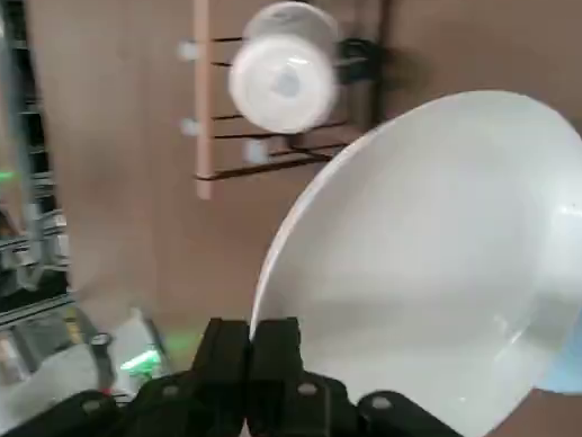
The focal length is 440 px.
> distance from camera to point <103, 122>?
104.6cm.
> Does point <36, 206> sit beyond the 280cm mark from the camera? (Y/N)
N.
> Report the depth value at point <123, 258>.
115.2cm.
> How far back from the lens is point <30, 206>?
205.1cm.
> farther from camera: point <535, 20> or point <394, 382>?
Point <535, 20>.
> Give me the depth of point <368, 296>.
17.9cm.
